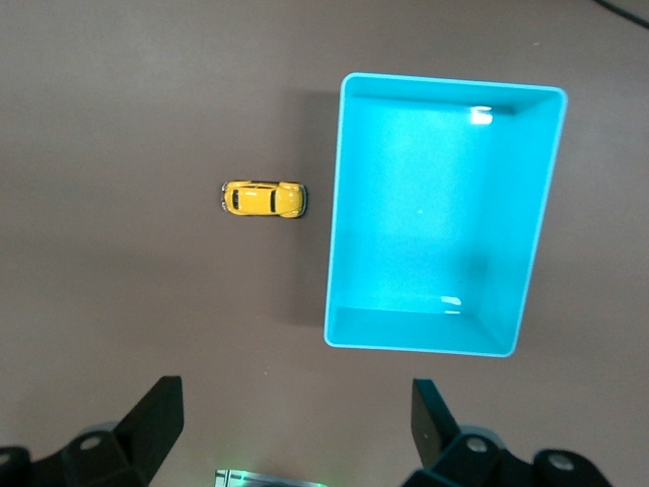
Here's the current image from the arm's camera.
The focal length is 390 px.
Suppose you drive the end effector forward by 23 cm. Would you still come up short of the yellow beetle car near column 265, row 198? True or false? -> true
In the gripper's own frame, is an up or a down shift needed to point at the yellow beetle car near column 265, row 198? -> up
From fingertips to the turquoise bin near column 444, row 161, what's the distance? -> 44 cm
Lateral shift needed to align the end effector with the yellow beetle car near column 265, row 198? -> left: 7 cm
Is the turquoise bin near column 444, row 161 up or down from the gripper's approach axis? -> up
